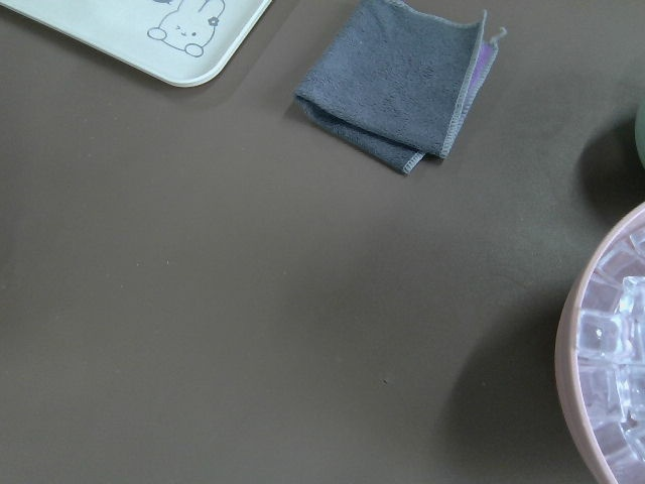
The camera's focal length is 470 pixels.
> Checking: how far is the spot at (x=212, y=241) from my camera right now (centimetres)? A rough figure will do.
35 cm
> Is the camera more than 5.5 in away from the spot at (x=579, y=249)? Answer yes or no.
Yes
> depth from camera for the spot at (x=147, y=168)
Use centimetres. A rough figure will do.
37 cm
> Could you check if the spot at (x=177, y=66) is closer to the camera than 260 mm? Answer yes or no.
No
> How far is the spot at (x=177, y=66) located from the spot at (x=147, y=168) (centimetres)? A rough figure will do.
10 cm
